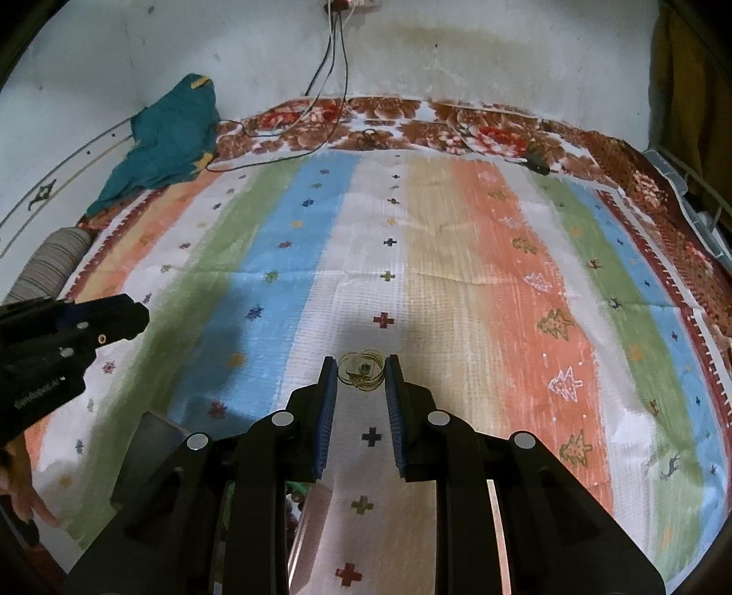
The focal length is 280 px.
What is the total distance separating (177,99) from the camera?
67.1cm

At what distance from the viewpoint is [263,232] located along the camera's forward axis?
0.395m

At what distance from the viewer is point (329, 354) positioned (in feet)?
0.837

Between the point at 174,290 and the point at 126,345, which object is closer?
the point at 126,345

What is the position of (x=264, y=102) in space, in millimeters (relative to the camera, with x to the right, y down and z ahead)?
(-361, -697, 774)

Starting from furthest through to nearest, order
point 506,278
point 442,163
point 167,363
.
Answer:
point 442,163 > point 506,278 > point 167,363

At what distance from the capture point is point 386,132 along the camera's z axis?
64.6 cm

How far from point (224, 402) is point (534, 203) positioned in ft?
1.816

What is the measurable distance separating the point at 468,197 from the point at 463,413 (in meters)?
0.359

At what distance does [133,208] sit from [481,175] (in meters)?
0.862

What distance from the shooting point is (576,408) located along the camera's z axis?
0.197 m

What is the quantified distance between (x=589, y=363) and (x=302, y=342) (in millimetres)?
303

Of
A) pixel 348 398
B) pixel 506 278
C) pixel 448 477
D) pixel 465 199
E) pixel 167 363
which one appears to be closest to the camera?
pixel 448 477

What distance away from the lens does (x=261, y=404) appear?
0.736ft

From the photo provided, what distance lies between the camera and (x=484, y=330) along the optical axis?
0.260 meters

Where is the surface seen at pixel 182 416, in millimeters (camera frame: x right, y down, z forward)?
(-175, 112, 210)

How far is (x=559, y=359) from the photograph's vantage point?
0.760 feet

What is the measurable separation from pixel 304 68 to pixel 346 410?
980mm

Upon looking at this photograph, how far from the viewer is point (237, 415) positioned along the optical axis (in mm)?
216

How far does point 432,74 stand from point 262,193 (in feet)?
2.170

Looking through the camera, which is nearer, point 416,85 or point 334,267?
point 334,267

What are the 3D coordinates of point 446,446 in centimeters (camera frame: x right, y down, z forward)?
(2.2, 4.0, 6.6)

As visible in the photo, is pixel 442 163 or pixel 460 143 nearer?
pixel 442 163
